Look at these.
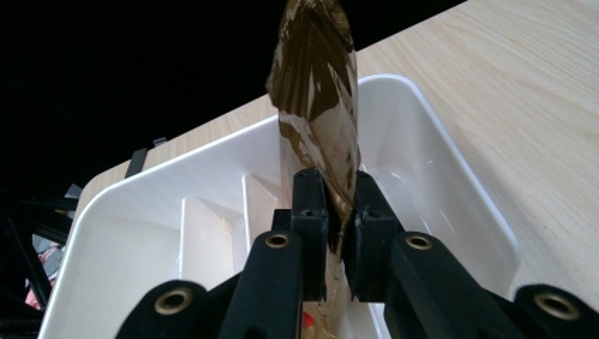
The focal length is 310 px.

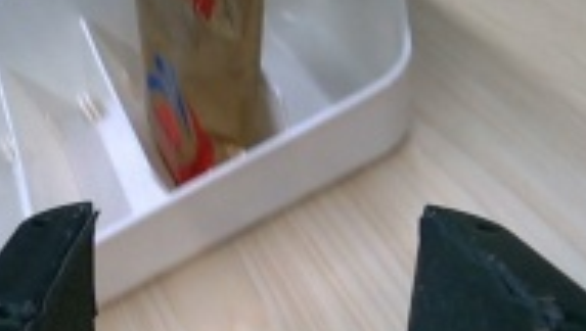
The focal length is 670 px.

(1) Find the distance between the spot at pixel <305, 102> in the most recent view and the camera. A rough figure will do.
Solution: The distance from the camera to the spot at pixel <305, 102> in the most recent view is 35 cm.
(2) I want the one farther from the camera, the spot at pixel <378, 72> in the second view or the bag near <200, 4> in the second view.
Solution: Of the pair the spot at pixel <378, 72> in the second view and the bag near <200, 4> in the second view, the one farther out is the spot at pixel <378, 72> in the second view.
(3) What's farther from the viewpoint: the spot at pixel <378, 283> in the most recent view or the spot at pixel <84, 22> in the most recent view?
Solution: Of the spot at pixel <378, 283> in the most recent view and the spot at pixel <84, 22> in the most recent view, the camera is farther from the spot at pixel <84, 22> in the most recent view.
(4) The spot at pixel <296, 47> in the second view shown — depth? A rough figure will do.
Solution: The spot at pixel <296, 47> in the second view shown is at a depth of 37 cm.
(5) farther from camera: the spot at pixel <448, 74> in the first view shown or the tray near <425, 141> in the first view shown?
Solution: Between the spot at pixel <448, 74> in the first view shown and the tray near <425, 141> in the first view shown, the greater distance from the camera belongs to the spot at pixel <448, 74> in the first view shown.
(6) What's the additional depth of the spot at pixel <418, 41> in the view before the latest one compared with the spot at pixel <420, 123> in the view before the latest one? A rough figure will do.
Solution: The difference in camera distance, the spot at pixel <418, 41> in the view before the latest one minus the spot at pixel <420, 123> in the view before the latest one, is 15 cm.
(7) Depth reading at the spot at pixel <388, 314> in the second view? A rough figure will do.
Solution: By my estimate, the spot at pixel <388, 314> in the second view is 26 cm from the camera.
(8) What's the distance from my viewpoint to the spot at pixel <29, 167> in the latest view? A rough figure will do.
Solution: The distance between the camera and the spot at pixel <29, 167> in the latest view comes out to 28 cm.
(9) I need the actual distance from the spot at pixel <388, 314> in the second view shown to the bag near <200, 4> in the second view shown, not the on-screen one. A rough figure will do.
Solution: The Euclidean distance from the spot at pixel <388, 314> in the second view shown to the bag near <200, 4> in the second view shown measures 14 cm.
